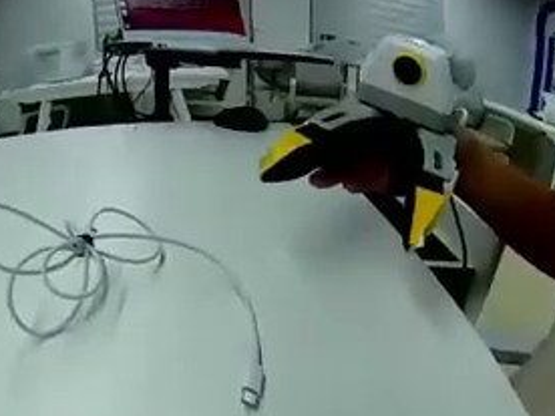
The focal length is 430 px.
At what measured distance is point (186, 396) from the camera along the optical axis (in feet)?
0.58

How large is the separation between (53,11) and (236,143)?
4213 millimetres

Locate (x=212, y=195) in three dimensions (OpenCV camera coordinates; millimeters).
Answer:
(-63, -12, 415)

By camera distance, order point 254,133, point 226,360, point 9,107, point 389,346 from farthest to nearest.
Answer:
1. point 9,107
2. point 254,133
3. point 389,346
4. point 226,360

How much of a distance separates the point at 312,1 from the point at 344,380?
4630 millimetres

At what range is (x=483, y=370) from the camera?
0.22m

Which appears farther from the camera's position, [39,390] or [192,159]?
[192,159]

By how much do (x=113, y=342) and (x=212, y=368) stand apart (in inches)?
2.25

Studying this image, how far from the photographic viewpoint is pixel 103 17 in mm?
3887

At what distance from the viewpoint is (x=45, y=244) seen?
0.30m

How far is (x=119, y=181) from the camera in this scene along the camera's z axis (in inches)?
17.39

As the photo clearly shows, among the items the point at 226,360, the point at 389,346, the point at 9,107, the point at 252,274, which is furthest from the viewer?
the point at 9,107

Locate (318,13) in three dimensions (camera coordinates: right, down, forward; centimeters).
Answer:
(54.9, -209.9, 422.4)

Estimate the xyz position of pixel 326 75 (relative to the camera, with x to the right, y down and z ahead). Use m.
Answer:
(0.536, -1.324, 4.085)

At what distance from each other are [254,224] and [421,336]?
0.561 feet

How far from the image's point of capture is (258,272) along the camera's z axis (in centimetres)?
28.6

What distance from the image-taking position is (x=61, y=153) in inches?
21.96

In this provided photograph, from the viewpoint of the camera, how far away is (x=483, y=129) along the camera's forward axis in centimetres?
306.3

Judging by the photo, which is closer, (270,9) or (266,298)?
(266,298)

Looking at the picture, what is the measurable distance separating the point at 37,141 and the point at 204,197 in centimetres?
42.2

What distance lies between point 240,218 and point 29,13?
4527 mm

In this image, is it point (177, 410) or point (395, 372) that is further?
point (395, 372)

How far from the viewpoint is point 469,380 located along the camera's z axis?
0.682 ft
